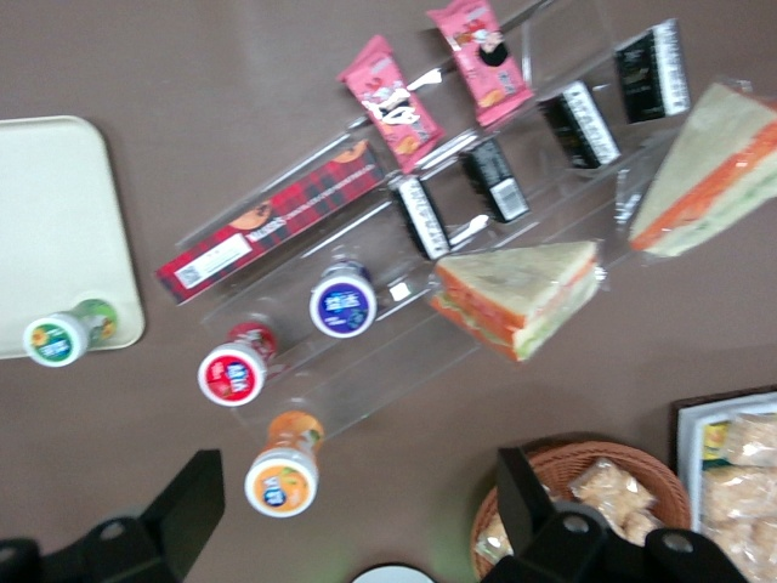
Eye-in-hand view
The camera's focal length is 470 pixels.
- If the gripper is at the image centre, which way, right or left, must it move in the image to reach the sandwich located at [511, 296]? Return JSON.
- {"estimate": "right"}
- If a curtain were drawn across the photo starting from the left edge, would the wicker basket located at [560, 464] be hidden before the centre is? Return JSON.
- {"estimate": "no"}
